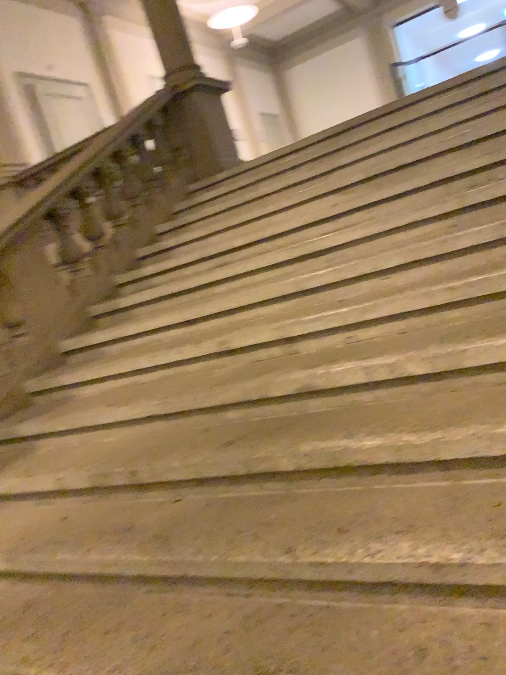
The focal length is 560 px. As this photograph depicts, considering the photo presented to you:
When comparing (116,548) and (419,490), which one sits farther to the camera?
(116,548)

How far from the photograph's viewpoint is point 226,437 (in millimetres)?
2135

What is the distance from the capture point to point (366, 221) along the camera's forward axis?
290 centimetres

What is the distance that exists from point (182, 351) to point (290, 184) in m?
1.71

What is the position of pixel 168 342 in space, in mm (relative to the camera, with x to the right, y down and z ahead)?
(-441, 67, 2992)

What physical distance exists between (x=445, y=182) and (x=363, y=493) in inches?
74.4

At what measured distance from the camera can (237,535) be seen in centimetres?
171

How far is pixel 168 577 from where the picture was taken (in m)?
1.82

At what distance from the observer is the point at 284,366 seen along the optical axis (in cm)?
231

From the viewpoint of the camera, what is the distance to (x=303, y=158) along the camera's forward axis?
4.27m

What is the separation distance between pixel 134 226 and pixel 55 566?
2.83 metres

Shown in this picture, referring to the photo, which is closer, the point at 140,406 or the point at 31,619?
the point at 31,619

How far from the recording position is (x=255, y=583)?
1.64 meters

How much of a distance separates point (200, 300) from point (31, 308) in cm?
111

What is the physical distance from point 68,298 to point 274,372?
1865 millimetres

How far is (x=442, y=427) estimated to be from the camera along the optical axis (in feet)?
5.39

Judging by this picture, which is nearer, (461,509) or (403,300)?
(461,509)

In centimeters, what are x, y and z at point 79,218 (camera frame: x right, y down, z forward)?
(-119, -77, 389)

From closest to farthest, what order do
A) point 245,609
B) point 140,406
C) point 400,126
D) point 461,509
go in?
point 461,509, point 245,609, point 140,406, point 400,126

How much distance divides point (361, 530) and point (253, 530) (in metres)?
0.35

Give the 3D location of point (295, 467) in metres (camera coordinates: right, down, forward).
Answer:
(0.14, 0.45, 1.86)

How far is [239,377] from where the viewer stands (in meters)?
2.44

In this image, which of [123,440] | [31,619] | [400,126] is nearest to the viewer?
[31,619]
